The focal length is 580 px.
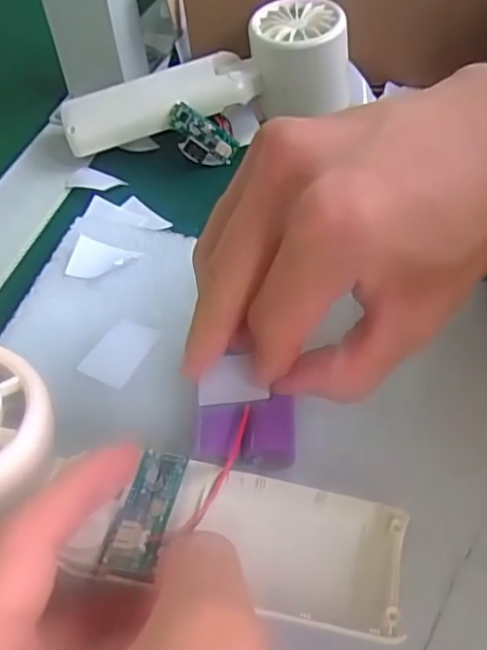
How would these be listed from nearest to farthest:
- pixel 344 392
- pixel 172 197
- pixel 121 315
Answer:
pixel 344 392 < pixel 121 315 < pixel 172 197

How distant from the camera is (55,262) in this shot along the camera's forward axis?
0.28 metres

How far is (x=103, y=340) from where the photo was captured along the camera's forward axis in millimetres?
248

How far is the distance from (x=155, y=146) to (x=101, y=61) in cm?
7.5

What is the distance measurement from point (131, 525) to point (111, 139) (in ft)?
0.78

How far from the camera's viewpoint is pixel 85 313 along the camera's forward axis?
258mm

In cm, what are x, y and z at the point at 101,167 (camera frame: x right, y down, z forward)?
(-7.7, -8.6, 34.1)

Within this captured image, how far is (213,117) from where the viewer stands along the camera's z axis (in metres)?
0.34

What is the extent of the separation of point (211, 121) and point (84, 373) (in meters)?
0.17

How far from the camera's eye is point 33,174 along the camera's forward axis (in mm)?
343

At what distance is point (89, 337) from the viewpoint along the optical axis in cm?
24.9

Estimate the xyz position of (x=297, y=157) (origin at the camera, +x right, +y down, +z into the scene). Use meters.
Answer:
(0.014, -0.042, 0.149)

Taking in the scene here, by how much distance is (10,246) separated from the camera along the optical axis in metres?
0.31

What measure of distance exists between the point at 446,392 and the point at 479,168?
0.09 m

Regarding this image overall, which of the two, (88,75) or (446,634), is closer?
(446,634)

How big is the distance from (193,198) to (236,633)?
251mm

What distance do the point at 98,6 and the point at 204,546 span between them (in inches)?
13.03

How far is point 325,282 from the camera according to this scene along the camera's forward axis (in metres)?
0.15

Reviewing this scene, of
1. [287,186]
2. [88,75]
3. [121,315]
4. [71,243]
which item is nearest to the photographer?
[287,186]

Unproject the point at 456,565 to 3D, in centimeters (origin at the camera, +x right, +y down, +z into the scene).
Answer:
(7.0, 7.9, 18.1)

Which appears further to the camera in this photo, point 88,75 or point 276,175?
point 88,75

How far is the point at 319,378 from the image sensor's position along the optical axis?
18.5 centimetres
